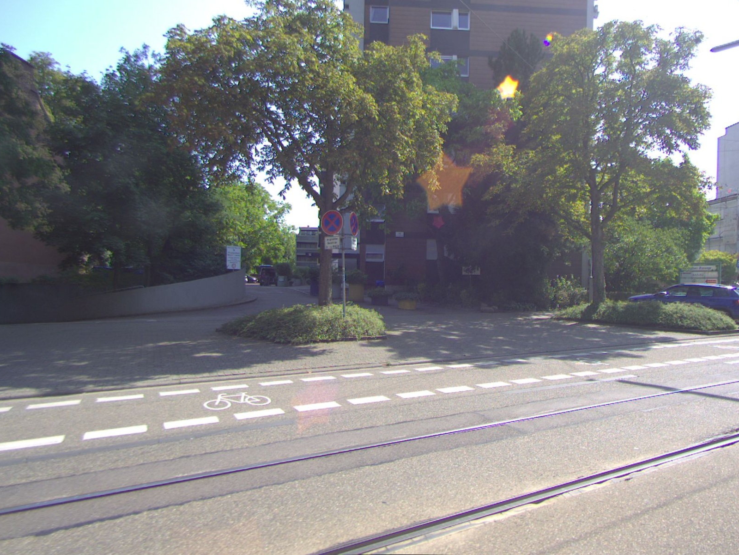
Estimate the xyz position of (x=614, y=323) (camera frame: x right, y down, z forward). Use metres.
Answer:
(8.78, 1.56, 15.67)

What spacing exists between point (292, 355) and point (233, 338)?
2.44 m

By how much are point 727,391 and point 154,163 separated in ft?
75.4

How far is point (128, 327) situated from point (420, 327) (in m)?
8.09

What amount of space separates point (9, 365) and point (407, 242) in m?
22.3

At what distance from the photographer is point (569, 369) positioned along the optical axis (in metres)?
7.74

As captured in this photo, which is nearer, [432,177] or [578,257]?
[432,177]

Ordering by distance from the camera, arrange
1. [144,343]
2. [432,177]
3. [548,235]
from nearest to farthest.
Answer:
[144,343]
[432,177]
[548,235]

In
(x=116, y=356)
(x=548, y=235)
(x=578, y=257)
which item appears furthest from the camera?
(x=578, y=257)

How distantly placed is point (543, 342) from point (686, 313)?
7170 mm

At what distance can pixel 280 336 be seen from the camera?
10.6 m

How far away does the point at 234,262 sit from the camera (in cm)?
2512

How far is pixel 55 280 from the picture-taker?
105 ft

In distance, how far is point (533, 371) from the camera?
759 centimetres

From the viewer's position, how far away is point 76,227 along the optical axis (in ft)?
66.2

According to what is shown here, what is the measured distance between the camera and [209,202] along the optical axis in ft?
78.2

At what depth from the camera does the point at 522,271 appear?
69.3ft

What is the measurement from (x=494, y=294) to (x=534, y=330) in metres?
8.00

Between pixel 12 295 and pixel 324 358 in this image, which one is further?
pixel 12 295

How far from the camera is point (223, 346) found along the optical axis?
977 cm

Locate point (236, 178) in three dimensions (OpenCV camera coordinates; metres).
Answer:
(-4.03, -2.90, 14.26)

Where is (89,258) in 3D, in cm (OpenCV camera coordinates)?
(-1300, -83, 2216)

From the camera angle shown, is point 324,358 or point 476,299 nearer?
point 324,358
